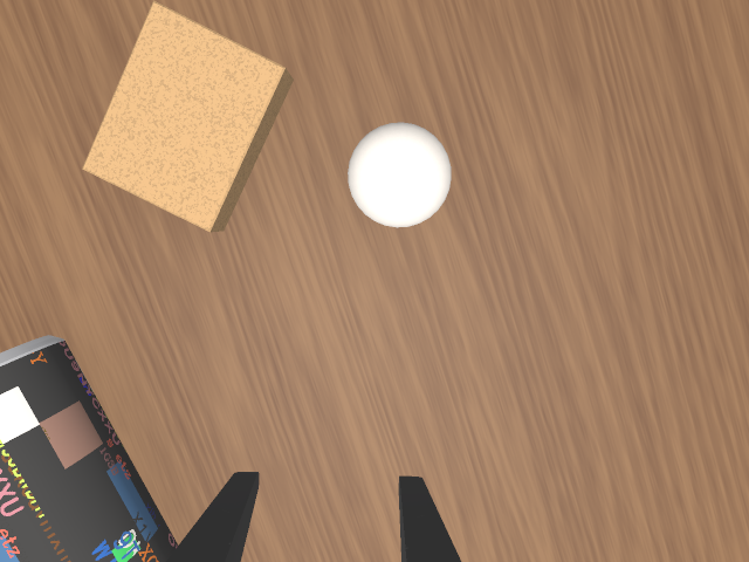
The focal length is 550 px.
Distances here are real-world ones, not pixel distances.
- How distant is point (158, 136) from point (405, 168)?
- around 10.5 cm
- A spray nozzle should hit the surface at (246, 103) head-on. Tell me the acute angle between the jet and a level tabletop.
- around 90°
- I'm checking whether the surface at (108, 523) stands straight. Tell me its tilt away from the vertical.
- around 31°
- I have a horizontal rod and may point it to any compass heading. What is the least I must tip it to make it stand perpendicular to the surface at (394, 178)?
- around 81°
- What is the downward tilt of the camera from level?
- around 83°
